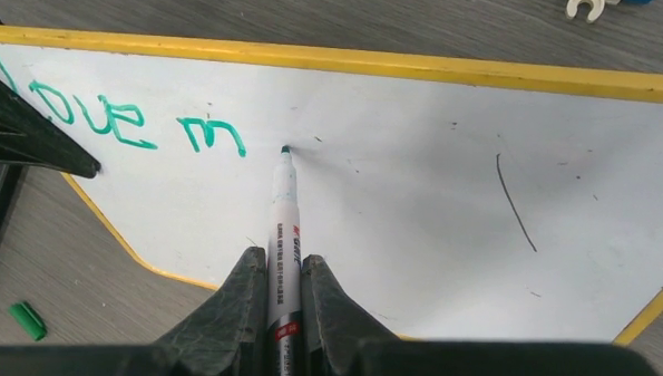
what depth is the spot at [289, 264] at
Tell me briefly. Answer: Roughly 5.0 in.
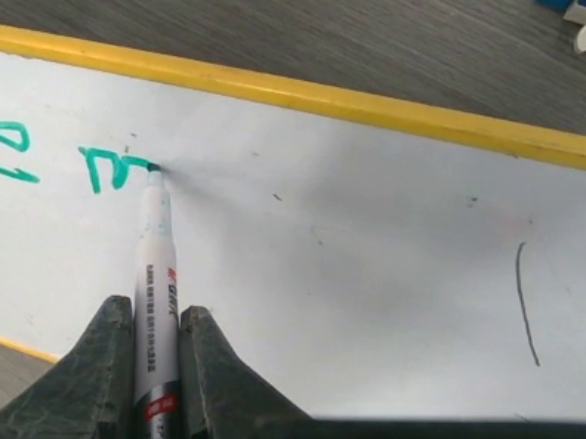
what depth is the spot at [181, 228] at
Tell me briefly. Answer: Roughly 7.9 in.
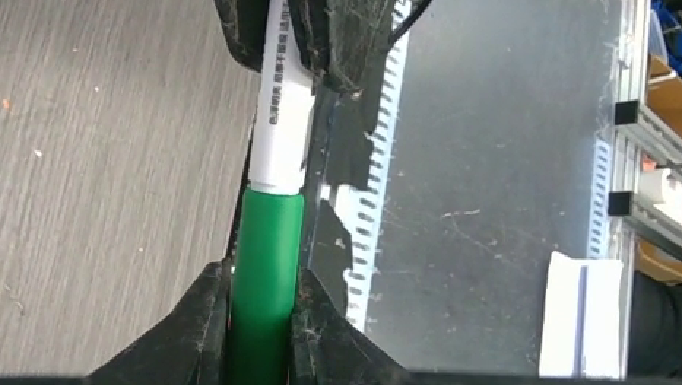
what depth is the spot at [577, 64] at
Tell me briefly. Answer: Roughly 29.3 in.
